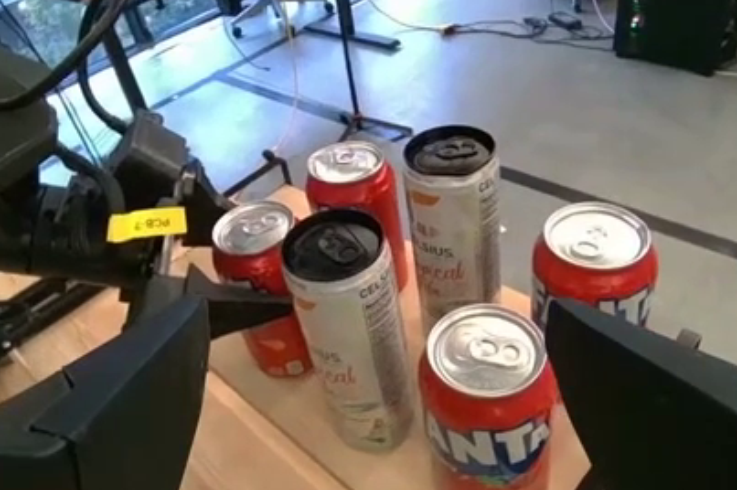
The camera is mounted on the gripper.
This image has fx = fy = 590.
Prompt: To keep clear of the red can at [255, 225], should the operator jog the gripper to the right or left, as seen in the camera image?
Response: Right

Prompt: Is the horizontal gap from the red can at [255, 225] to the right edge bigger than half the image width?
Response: Yes

